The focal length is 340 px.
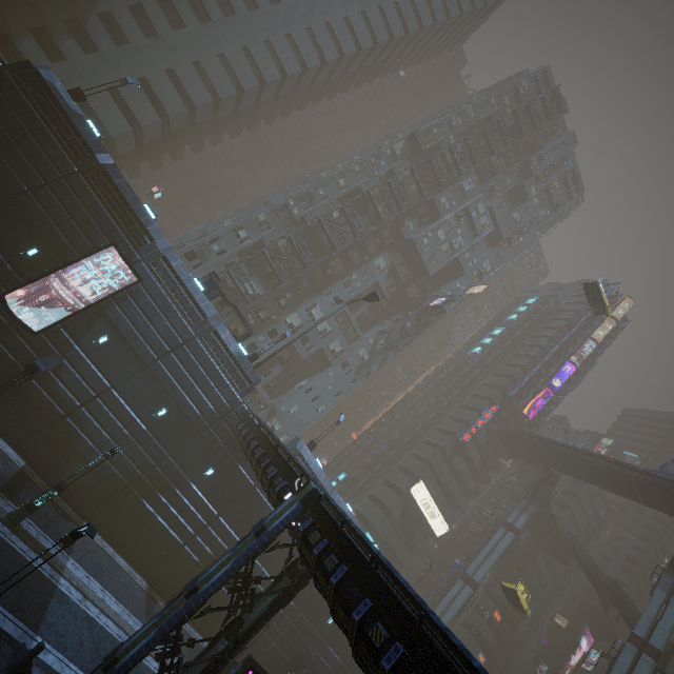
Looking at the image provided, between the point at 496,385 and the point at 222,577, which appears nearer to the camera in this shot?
the point at 222,577

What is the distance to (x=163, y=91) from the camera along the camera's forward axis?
1352 inches

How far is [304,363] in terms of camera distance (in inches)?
1876

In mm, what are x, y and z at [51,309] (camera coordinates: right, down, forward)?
(-17221, -1681, 20297)

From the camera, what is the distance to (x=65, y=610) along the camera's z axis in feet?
51.9

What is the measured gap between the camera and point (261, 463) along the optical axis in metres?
18.3

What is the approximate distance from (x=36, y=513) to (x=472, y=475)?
54.9 m

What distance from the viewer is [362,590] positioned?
980 cm

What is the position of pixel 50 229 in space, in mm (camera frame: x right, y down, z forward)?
(-16965, -6381, 19922)

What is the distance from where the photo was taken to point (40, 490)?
19.6 m

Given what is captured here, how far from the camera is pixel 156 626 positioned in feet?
39.1

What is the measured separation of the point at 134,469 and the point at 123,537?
470 cm

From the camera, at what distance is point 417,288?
49969 mm

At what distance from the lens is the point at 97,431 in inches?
845

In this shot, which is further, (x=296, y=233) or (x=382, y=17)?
(x=382, y=17)

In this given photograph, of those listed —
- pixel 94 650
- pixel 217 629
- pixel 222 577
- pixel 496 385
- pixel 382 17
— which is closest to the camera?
pixel 222 577

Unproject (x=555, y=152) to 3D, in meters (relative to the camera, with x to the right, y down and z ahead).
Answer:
(38.99, -32.97, 60.12)

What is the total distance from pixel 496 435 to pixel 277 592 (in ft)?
168

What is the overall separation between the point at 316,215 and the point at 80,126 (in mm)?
24242

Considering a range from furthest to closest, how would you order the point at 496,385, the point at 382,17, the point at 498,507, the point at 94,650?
1. the point at 498,507
2. the point at 496,385
3. the point at 382,17
4. the point at 94,650

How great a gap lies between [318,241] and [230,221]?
10966mm

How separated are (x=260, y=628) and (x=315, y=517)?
15.6 feet

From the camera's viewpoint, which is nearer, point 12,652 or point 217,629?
point 12,652
